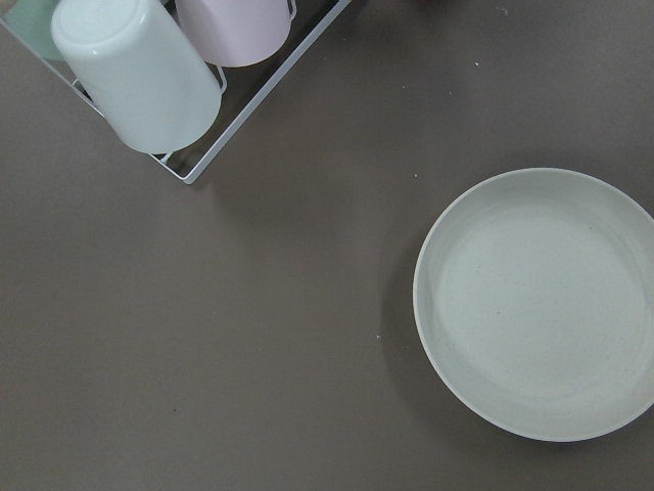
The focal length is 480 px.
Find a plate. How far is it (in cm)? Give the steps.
Position in the image: (534, 276)
Opposite edges: (533, 169), (533, 438)
Span in pixels = 438 − 169 = 269 px
True span ≈ 19.7 cm
Depth = focal length × true span ÷ span in pixels = 480 × 19.7 ÷ 269 = 35.2 cm
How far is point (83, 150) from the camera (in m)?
0.40
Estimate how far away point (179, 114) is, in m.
0.29
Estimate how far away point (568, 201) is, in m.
0.37
